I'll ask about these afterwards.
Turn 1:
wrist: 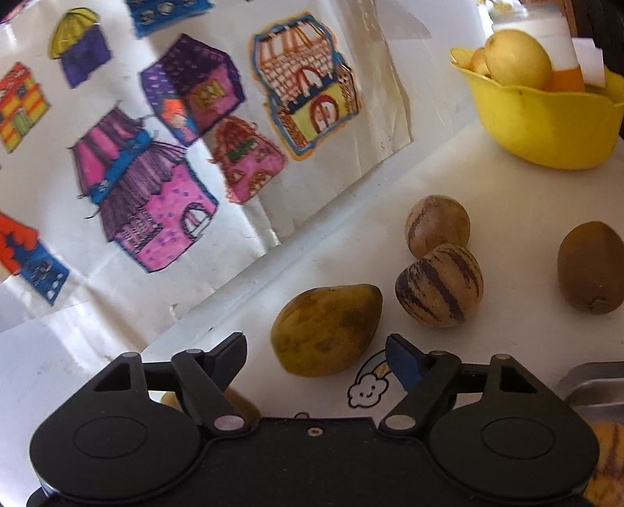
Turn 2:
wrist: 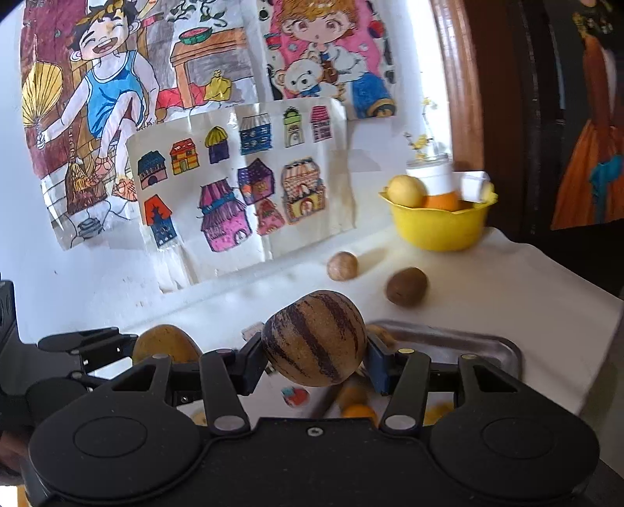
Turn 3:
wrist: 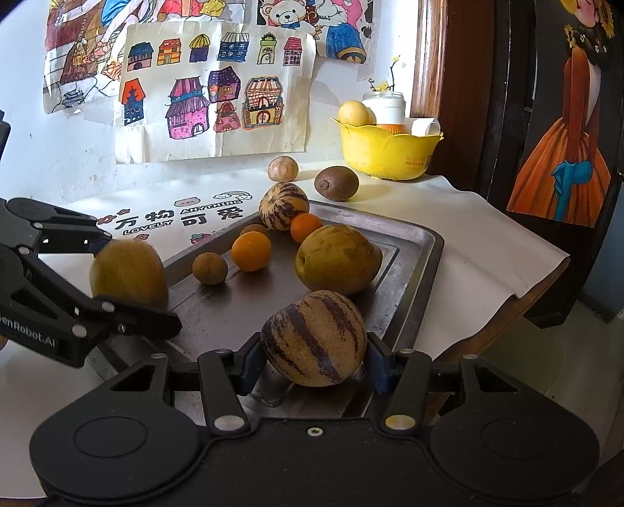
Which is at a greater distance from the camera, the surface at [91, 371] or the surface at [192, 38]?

I'd go with the surface at [192, 38].

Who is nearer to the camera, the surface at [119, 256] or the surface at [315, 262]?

I'd say the surface at [119, 256].

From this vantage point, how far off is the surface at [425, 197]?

Close to 44.7 cm.

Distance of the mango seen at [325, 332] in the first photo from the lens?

Depth: 14.5 cm.

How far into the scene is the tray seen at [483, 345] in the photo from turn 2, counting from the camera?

I'd say 27.8 cm.

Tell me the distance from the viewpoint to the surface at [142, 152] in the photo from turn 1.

I'd say 14.5 cm.

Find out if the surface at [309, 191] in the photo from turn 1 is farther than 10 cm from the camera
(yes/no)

Yes

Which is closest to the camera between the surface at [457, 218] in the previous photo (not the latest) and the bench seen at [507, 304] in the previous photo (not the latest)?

the bench seen at [507, 304] in the previous photo (not the latest)

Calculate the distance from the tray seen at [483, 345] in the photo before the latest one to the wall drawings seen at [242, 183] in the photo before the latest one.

It comes to 39.4 cm.

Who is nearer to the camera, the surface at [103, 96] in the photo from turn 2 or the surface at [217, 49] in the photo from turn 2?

The surface at [103, 96] in the photo from turn 2 is the nearer one.

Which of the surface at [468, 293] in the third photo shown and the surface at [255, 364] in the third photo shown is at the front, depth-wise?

The surface at [255, 364] in the third photo shown.

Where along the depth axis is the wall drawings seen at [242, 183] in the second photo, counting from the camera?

It's roughly 42.2 cm from the lens.

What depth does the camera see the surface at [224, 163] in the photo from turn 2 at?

About 39.9 cm.

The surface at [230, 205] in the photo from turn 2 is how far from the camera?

That's 43.0 cm.

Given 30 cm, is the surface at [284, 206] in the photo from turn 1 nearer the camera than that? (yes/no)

Yes

